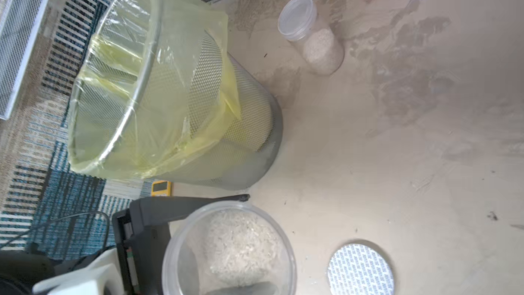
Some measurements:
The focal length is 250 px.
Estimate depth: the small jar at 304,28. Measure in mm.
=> 345 mm
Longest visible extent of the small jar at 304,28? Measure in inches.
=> 4.9 in
